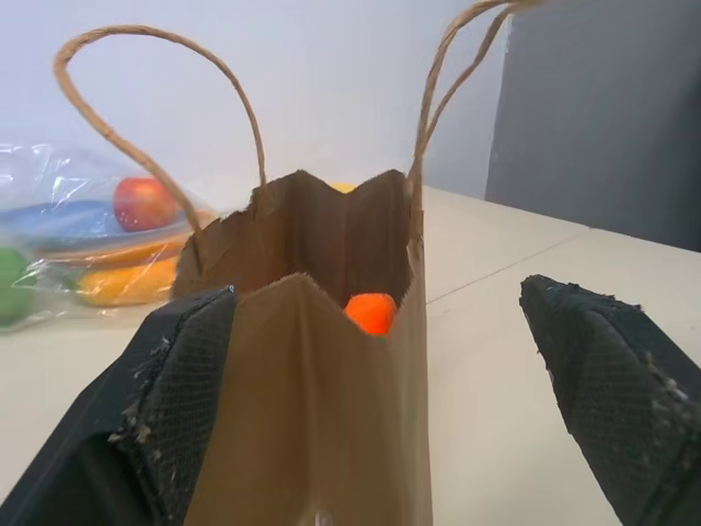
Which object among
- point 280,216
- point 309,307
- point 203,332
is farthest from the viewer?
point 280,216

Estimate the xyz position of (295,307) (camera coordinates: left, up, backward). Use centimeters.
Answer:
(1.8, -1.4, -13.7)

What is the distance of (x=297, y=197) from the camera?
0.934ft

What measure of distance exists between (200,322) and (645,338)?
0.074 m

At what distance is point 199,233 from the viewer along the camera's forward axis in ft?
0.598

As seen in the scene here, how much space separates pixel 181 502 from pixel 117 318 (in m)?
0.396

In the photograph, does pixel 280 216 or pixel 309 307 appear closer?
pixel 309 307

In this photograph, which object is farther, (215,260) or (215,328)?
(215,260)

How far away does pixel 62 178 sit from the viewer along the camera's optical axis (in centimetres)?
48.3

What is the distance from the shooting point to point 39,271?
39.3 centimetres

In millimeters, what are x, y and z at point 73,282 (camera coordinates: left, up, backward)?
(267, -18, -408)

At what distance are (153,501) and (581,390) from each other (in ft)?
0.238

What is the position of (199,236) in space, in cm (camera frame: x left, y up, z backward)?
(6.5, 1.2, -18.2)

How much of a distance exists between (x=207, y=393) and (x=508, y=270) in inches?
19.60

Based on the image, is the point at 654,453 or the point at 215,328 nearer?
the point at 654,453

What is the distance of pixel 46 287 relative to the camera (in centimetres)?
38.4

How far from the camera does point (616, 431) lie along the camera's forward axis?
0.069 m

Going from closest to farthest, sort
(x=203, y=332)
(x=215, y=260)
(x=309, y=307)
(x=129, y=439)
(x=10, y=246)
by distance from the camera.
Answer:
(x=129, y=439)
(x=203, y=332)
(x=309, y=307)
(x=215, y=260)
(x=10, y=246)

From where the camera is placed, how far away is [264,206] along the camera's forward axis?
25.6 centimetres

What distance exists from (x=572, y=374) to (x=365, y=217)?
8.38 inches

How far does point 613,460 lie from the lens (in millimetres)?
71

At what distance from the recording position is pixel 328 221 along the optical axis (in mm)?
290
